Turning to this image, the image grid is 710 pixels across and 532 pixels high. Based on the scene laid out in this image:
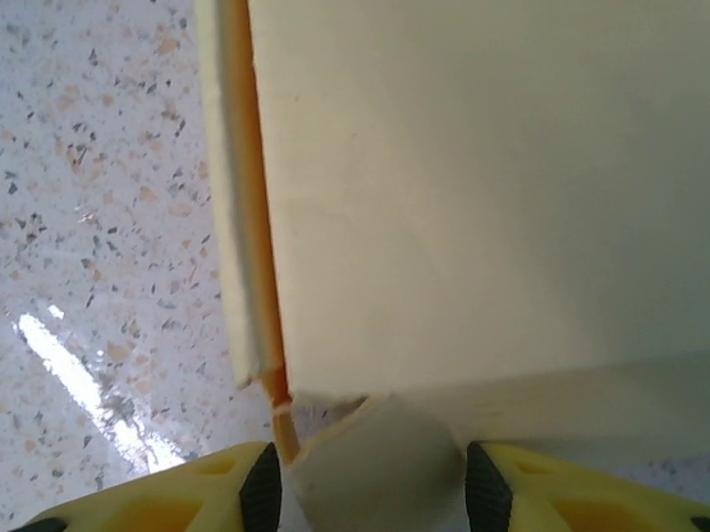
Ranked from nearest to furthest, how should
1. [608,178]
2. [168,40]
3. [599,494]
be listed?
[599,494], [608,178], [168,40]

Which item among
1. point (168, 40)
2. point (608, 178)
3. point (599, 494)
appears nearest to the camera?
point (599, 494)

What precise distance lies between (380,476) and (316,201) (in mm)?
60

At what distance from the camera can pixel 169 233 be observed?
12.1cm

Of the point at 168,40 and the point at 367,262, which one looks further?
the point at 168,40

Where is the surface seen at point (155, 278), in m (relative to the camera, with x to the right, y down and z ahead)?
(-0.047, 0.003, 0.120)

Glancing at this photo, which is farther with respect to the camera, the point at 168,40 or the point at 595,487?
the point at 168,40

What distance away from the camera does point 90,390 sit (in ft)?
0.384

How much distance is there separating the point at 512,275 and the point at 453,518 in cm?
5.7

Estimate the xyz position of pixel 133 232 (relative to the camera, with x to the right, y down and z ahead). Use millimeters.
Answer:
(-53, -8, 121)

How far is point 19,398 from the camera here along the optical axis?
0.117m

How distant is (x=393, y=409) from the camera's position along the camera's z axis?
10.3cm

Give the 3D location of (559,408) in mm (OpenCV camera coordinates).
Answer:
(43, 30, 104)

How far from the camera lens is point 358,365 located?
0.343 feet

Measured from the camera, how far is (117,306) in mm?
119

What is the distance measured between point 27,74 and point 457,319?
0.121 metres

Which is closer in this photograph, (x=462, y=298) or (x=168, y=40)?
(x=462, y=298)

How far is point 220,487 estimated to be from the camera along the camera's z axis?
70mm

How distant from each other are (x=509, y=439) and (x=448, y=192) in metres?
0.054

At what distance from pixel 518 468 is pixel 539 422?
0.031m

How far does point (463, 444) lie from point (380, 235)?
48mm

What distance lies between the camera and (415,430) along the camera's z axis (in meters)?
0.104

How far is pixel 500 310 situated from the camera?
103mm
